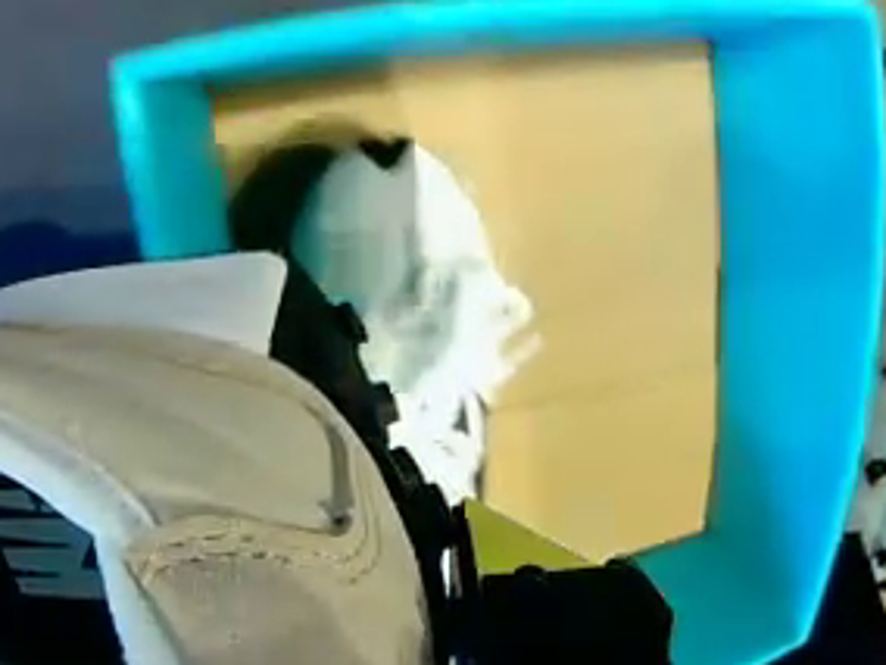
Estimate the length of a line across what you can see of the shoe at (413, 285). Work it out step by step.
Real span: about 13.3 cm
Opposite edges: (342, 154), (486, 420)
Span in pixels = sqrt((486 - 342)^2 + (420 - 154)^2) = 302 px
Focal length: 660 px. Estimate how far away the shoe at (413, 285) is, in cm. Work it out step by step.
Depth = focal length * real span / span in pixels = 660 * 13.3 / 302 = 29.1 cm
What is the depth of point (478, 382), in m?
0.273
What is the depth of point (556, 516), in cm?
41.0
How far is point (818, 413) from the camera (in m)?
0.298
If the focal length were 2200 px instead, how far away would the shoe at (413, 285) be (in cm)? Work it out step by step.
Depth = focal length * real span / span in pixels = 2200 * 13.3 / 302 = 96.9 cm
